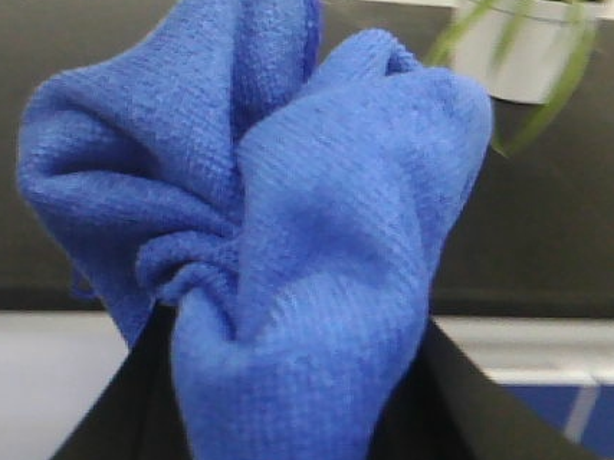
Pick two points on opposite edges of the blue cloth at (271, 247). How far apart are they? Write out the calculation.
Actual size ≈ 7.4 cm
Endpoints: (122, 335), (492, 119)
Apparent size = √((492 - 122)² + (335 - 119)²) = 428 px
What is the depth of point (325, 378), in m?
0.079
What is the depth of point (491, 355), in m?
0.572
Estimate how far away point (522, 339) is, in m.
0.578
